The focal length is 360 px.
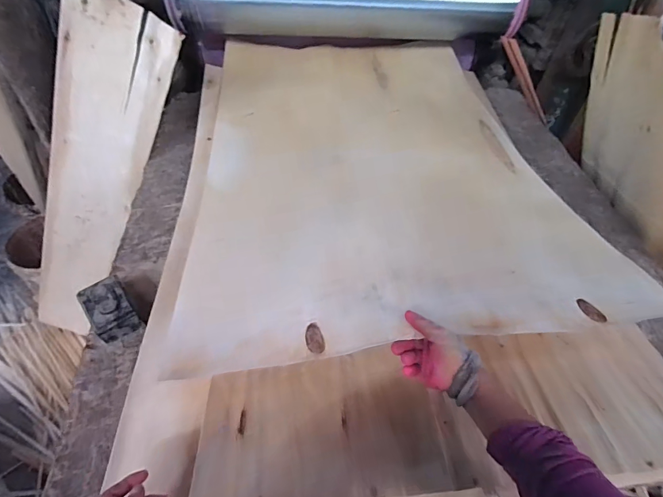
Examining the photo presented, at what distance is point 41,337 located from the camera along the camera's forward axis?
1510mm

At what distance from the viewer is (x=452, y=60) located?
1302 millimetres

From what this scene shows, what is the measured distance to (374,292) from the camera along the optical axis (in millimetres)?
598

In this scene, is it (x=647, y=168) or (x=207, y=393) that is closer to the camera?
(x=207, y=393)

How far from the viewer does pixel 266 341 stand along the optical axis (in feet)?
1.82

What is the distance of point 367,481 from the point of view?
486 millimetres

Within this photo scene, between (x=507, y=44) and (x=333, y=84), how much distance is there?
57.2 centimetres

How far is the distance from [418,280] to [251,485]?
386mm

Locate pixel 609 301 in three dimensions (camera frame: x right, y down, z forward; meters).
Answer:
(0.467, 0.090, 0.590)

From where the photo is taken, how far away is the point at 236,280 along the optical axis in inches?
26.07

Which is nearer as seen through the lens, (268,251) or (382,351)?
(382,351)

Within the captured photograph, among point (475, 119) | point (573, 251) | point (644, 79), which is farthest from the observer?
point (475, 119)

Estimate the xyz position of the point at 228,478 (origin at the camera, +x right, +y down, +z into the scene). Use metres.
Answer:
(-0.133, 0.299, 0.471)

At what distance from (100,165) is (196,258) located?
643 mm

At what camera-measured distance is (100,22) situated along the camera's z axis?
872 mm

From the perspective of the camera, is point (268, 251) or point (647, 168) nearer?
point (268, 251)

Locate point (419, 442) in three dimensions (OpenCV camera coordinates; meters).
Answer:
(0.128, 0.282, 0.520)

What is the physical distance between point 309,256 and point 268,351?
0.706 feet

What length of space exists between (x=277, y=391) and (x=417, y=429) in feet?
0.72

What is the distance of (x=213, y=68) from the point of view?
117.7 cm

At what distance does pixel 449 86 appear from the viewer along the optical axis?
3.854 feet

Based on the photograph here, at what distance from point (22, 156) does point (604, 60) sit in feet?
5.60

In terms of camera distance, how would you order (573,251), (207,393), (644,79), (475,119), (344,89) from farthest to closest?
(344,89)
(475,119)
(644,79)
(573,251)
(207,393)
